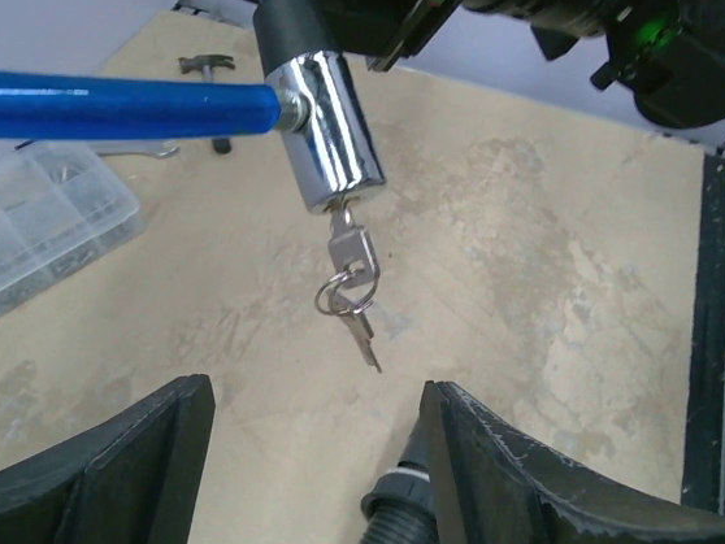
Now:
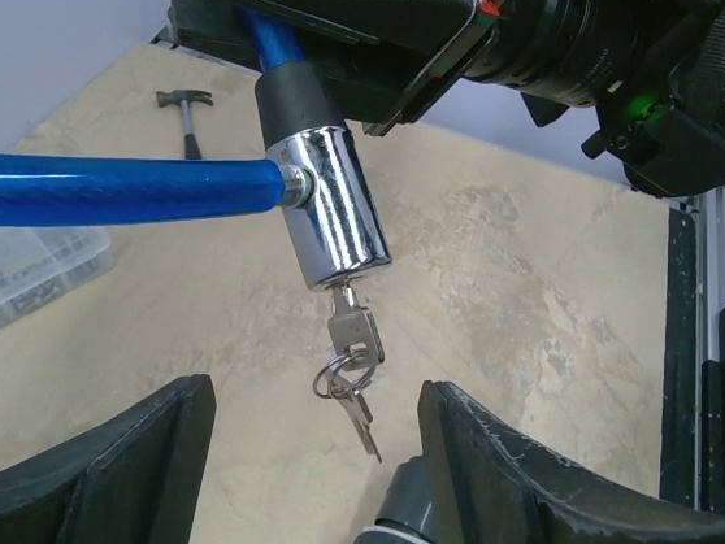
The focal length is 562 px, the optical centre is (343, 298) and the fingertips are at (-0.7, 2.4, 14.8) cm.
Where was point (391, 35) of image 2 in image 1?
out of view
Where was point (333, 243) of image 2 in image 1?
[329, 165]
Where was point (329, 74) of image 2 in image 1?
[327, 7]
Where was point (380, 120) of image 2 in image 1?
[382, 53]
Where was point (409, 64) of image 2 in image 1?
out of view
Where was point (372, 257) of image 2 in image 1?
[366, 178]
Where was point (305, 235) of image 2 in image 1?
[303, 159]
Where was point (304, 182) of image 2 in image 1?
[300, 106]
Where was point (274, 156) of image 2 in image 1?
[272, 82]
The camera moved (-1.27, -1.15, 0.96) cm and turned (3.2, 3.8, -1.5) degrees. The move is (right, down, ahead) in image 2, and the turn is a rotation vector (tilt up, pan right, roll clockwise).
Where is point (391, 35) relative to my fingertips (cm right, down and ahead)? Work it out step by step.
Same point in image 1: out of view, so can't triangulate
Depth ≈ 17.3 cm
Right of the camera = (x - centre x) · depth / focal length = (391 - 343) · 17.3 / 562 = 1.5 cm
Down from the camera = (y - centre y) · depth / focal length = (35 - 298) · 17.3 / 562 = -8.1 cm
Offset = (right, down, depth) - fingertips = (1.5, -8.1, 17.3) - (-0.7, 2.4, 14.8) = (2.2, -10.5, 2.5) cm
Between the fingers? no
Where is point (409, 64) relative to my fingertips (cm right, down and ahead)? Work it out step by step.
Same point in image 1: out of view, so can't triangulate
Depth ≈ 19.2 cm
Right of the camera = (x - centre x) · depth / focal length = (409 - 343) · 19.2 / 562 = 2.3 cm
Down from the camera = (y - centre y) · depth / focal length = (64 - 298) · 19.2 / 562 = -8.0 cm
Offset = (right, down, depth) - fingertips = (2.3, -8.0, 19.2) - (-0.7, 2.4, 14.8) = (3.0, -10.4, 4.4) cm
Between the fingers? no
